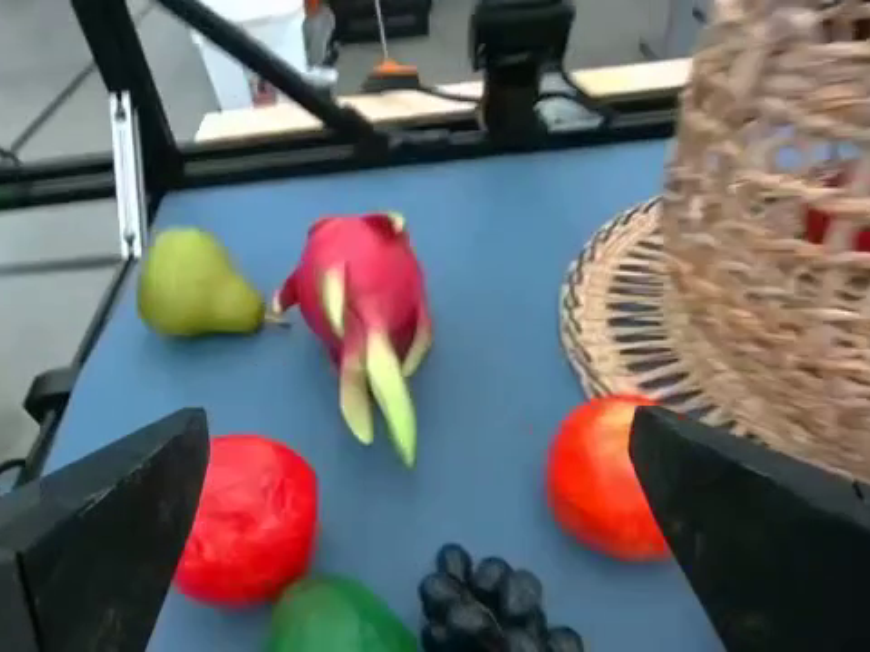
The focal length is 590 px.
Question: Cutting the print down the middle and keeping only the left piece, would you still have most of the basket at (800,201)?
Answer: No.

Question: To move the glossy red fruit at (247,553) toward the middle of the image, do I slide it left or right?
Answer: Right.

